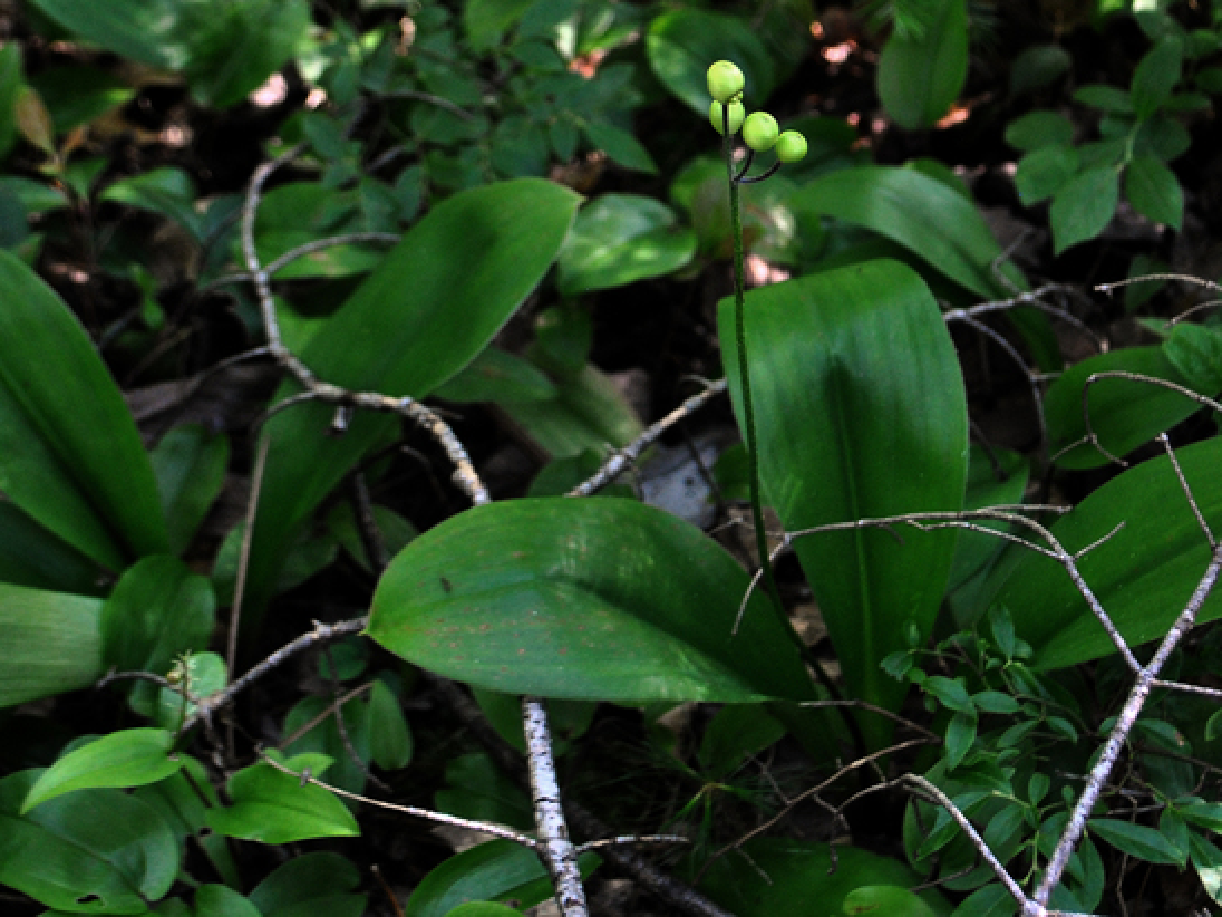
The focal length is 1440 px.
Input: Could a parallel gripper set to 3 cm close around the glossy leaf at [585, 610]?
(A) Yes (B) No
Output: B
